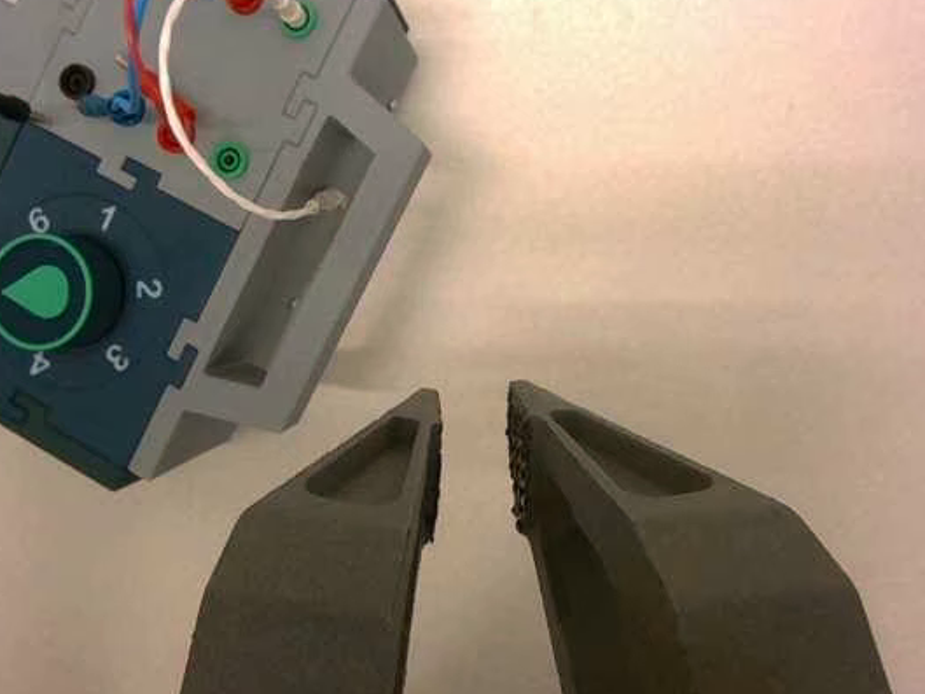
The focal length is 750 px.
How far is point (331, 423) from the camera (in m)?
0.358
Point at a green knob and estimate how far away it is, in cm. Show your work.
Pixel: (46, 291)
Endpoints: (25, 236), (25, 350)
Span in pixels = 350 - 236 = 114 px
Actual span ≈ 4.0 cm
Depth = focal length × actual span / span in pixels = 750 × 4.0 / 114 = 26.3 cm
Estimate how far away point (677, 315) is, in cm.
33.4
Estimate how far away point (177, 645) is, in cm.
36.8
